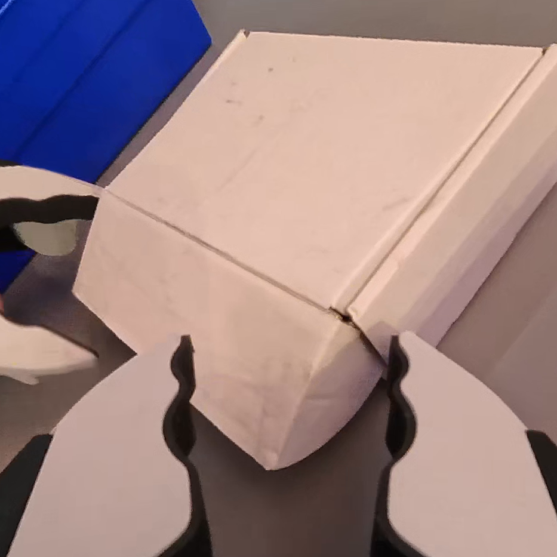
what depth is the spot at pixel 24,11 at
about 309 mm
Which of the spot at pixel 376,541 and the spot at pixel 302,378 is at the front, depth-wise?
the spot at pixel 376,541
Need to know if the spot at pixel 449,550 is further from the camera than the spot at pixel 270,58. Yes or no?
no
From the camera, how far is the spot at pixel 385,177?
about 154 mm
What's the as-the-crow-flies distance from the spot at pixel 24,11 to the spot at pixel 385,177?
about 261 mm
Under 260 mm from the camera, the spot at pixel 472,166? Yes or no?
yes
What distance is there between the spot at pixel 270,58 and the spot at pixel 302,378?
about 152 mm
What's the length of the vector from the spot at pixel 472,166 to the spot at pixel 376,541?
about 112 mm
